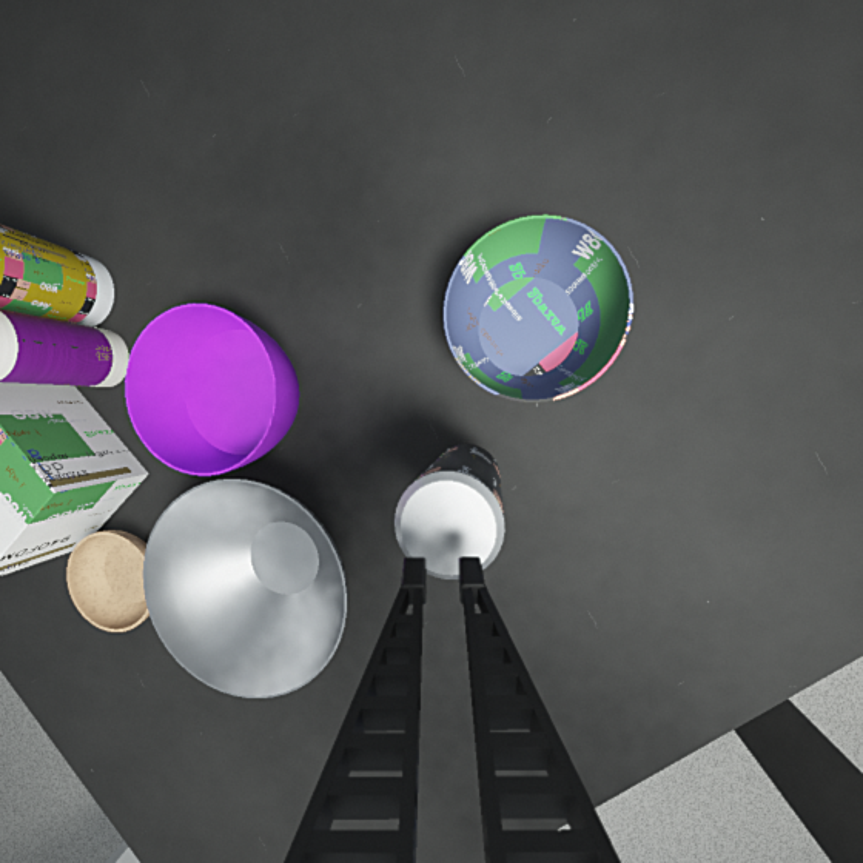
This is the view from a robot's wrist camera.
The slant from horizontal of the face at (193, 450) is 77 deg.
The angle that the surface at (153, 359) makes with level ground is 83 deg.
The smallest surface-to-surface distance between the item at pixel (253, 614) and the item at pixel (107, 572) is 4.6 centimetres.
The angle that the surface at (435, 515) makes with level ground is 0 deg.
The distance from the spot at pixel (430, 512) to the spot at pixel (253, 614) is 25.2 centimetres.
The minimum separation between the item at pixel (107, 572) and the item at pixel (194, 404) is 10.6 centimetres.
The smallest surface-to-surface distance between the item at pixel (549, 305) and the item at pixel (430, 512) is 4.1 centimetres.
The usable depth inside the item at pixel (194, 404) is 4.6 centimetres.
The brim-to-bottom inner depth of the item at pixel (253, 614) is 5.9 centimetres.
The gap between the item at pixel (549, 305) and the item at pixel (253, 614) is 14.7 centimetres.
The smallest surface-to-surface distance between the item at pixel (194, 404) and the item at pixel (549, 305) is 12.9 centimetres.
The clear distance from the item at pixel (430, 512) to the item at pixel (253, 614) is 7.3 centimetres.
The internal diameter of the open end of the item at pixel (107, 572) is 9.0 centimetres.
